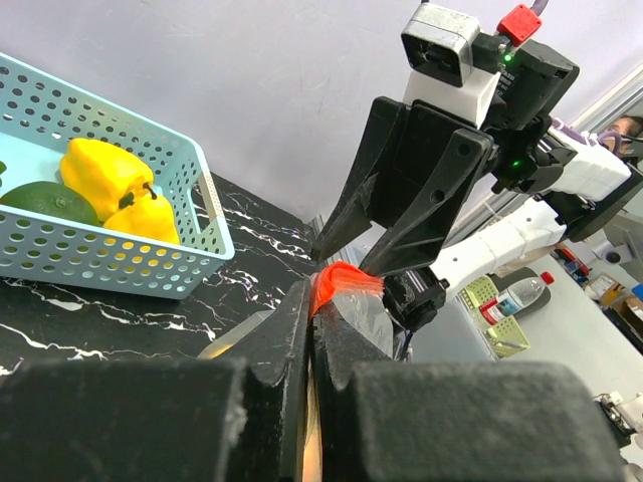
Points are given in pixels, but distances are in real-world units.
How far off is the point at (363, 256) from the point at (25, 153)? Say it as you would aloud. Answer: Fifty-nine centimetres
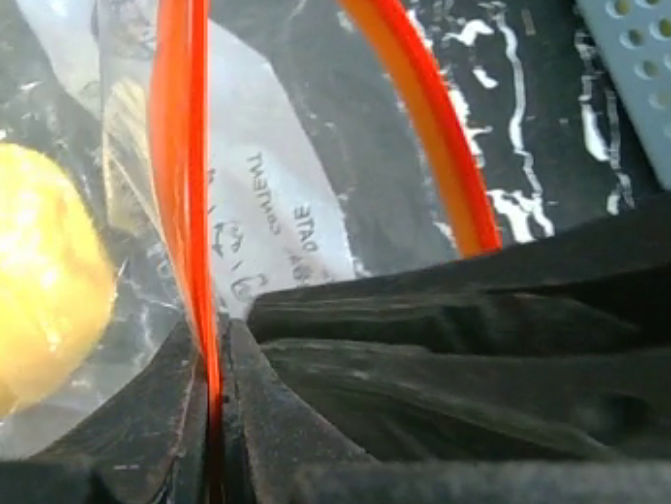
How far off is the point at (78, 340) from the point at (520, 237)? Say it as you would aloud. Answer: Twenty-one centimetres
